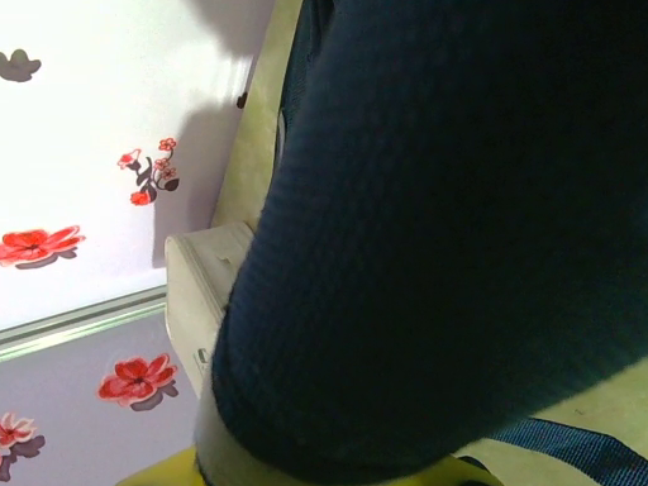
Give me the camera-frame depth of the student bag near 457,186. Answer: About 0.05 m
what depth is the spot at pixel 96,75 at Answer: About 0.43 m
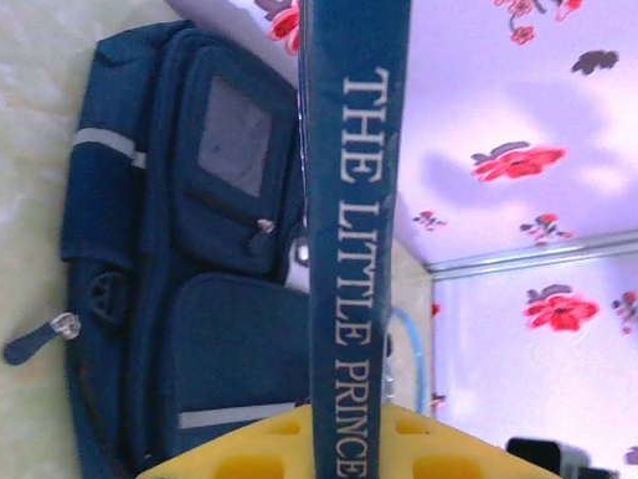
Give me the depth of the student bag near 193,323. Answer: About 0.33 m
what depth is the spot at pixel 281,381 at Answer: About 0.39 m
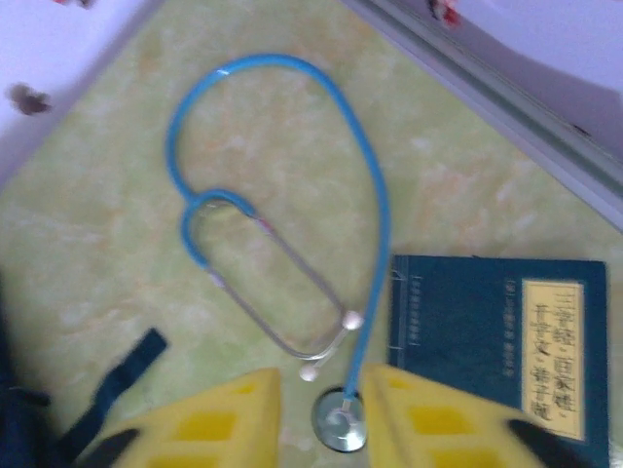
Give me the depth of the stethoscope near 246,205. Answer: About 0.33 m
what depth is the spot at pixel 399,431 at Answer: About 0.06 m
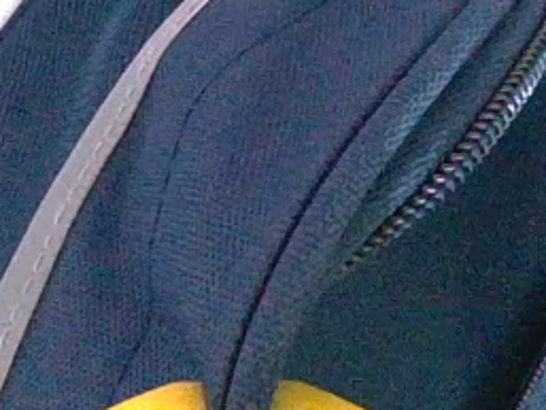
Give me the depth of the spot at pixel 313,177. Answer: About 0.09 m
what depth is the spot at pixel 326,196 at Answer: About 0.09 m
